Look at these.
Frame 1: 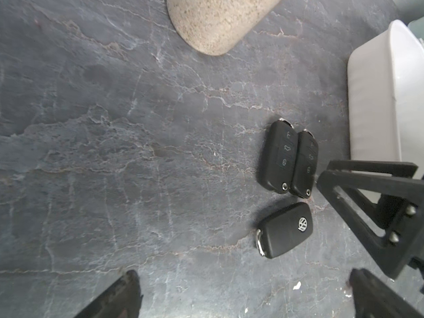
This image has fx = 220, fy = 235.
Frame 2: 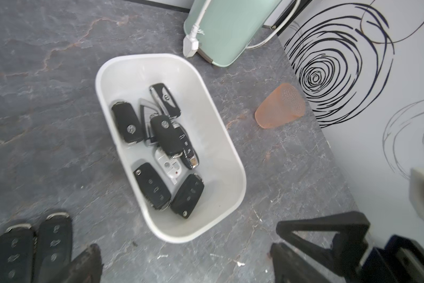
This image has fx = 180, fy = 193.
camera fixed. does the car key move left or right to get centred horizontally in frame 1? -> left
